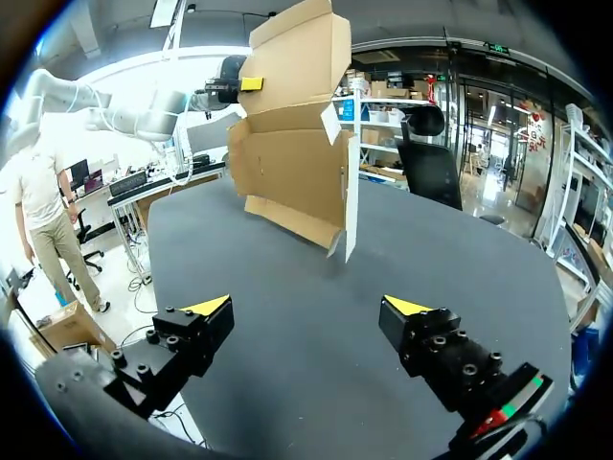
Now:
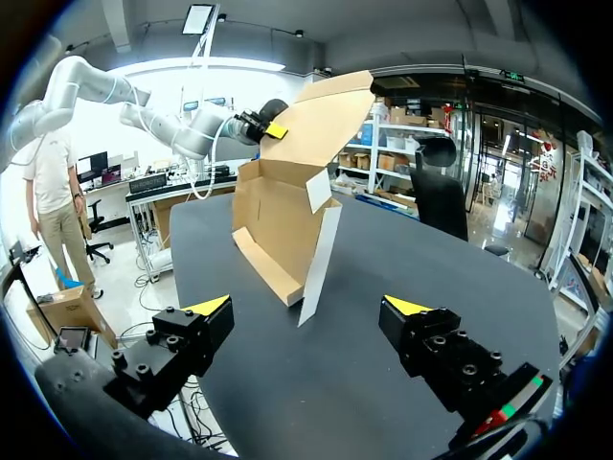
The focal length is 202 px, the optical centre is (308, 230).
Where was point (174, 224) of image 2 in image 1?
[153, 221]
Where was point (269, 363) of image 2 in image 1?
[260, 371]
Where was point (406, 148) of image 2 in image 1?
[390, 121]
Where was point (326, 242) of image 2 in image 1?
moved
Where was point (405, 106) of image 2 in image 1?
[386, 80]
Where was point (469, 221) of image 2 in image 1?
[460, 191]
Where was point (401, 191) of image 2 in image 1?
[388, 164]
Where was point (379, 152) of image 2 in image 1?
[362, 127]
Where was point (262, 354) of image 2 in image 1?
[252, 360]
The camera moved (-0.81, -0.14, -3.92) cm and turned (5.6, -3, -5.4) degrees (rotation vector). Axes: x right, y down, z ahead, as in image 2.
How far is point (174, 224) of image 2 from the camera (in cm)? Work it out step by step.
In image 1: (153, 221)
Lens distortion: too large to triangulate
Depth ≈ 50.4 cm
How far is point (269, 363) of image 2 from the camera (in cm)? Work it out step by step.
In image 1: (260, 371)
Lens distortion: too large to triangulate
Depth ≈ 17.8 cm
